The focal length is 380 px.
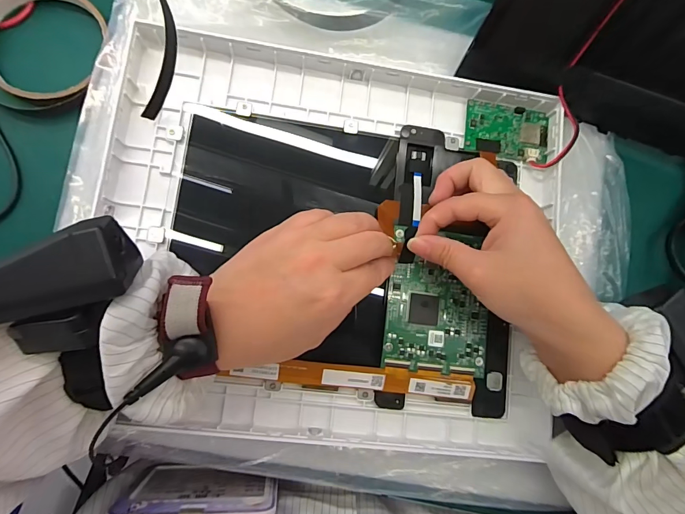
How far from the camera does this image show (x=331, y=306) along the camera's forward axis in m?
0.196

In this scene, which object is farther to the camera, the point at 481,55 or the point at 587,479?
the point at 481,55

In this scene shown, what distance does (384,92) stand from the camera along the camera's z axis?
28.0 cm

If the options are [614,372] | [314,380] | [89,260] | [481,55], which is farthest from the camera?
[481,55]

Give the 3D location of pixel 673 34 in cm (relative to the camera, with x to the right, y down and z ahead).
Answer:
(20.6, -13.8, 23.6)

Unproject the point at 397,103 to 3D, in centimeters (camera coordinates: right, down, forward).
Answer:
(4.1, -11.3, 27.9)

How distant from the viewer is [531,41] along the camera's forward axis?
9.89 inches

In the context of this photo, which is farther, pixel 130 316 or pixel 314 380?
pixel 314 380

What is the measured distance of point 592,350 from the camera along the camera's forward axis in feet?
0.644

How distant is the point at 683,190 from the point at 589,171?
0.320ft

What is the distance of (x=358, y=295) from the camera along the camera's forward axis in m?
0.209

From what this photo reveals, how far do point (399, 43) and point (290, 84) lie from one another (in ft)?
0.292

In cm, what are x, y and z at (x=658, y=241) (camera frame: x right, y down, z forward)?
(25.6, -1.2, 30.7)

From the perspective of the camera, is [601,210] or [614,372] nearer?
[614,372]

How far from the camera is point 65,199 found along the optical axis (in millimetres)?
249

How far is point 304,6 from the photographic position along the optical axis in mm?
263

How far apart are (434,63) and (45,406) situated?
0.319 meters

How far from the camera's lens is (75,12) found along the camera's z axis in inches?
11.37

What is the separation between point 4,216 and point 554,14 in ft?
1.234

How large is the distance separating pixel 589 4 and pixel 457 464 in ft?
0.980

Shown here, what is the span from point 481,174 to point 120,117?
236 mm

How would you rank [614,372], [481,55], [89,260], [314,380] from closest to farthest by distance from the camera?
[89,260] → [614,372] → [314,380] → [481,55]

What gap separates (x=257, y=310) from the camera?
19.4 centimetres
